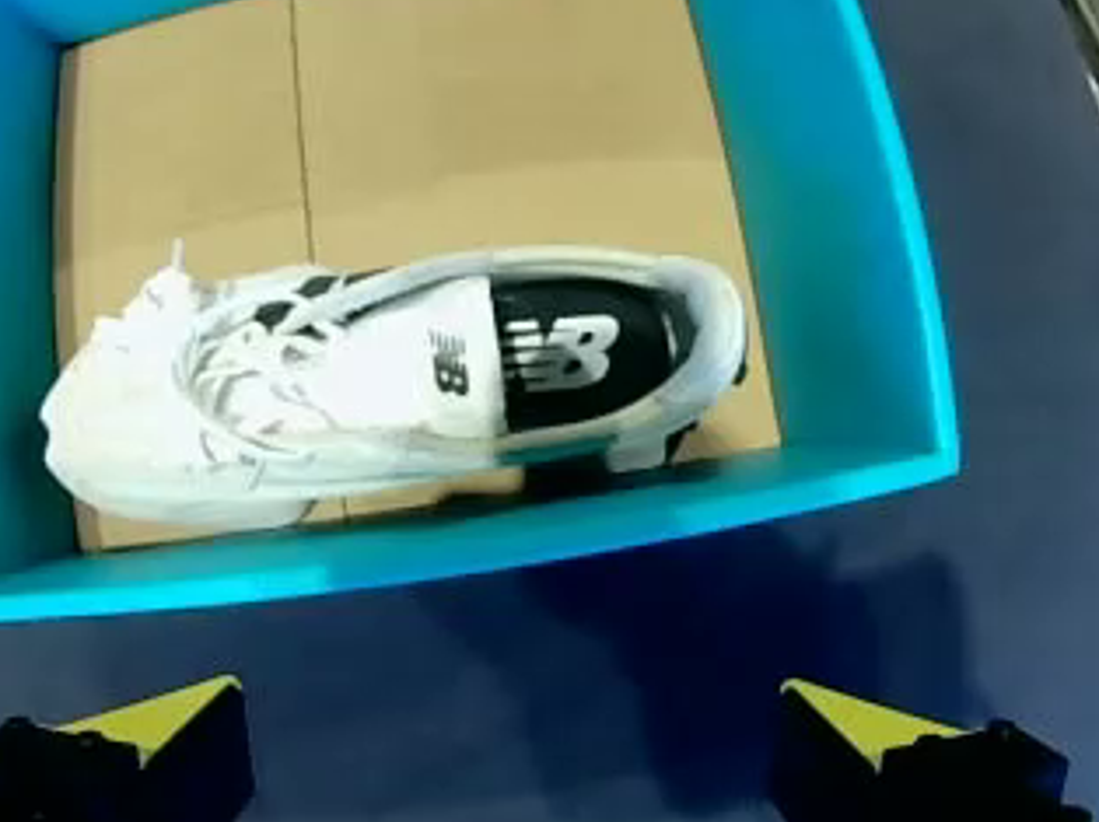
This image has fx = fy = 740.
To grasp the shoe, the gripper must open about 7.1 centimeters.
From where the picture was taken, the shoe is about 24.6 centimeters away.
